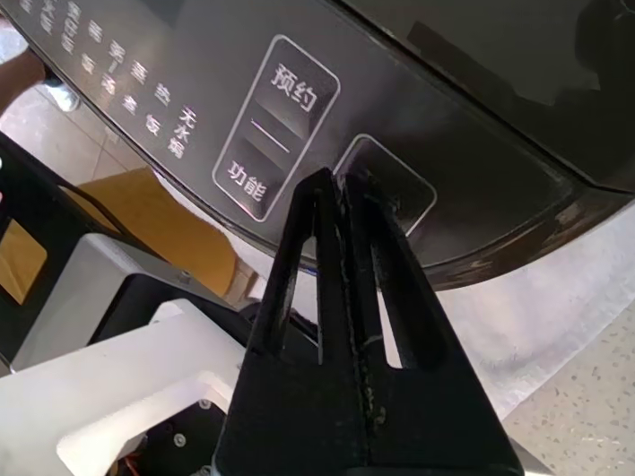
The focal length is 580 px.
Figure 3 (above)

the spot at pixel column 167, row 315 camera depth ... 17.4 in
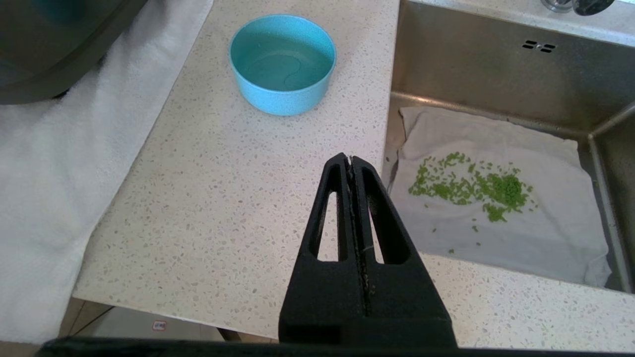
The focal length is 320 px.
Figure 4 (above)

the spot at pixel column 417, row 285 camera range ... 2.9 in
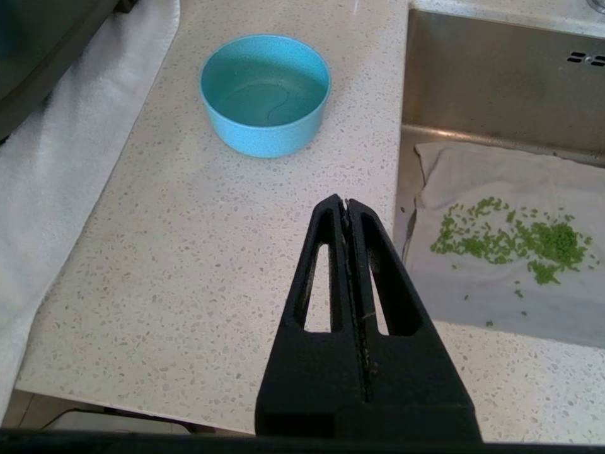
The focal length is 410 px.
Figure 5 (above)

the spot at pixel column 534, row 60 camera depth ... 21.5 in
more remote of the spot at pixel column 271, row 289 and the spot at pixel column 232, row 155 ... The spot at pixel column 232, row 155
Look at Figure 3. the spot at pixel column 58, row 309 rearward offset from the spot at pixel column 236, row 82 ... 13.3 in
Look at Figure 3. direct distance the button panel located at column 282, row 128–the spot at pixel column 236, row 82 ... 0.7 in
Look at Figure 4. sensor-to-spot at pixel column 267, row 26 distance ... 14.3 in
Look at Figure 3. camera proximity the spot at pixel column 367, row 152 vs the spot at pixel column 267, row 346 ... The spot at pixel column 267, row 346
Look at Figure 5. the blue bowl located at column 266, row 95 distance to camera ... 15.7 in
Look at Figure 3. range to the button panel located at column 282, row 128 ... 5.5 in
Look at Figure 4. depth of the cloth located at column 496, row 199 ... 23.1 in
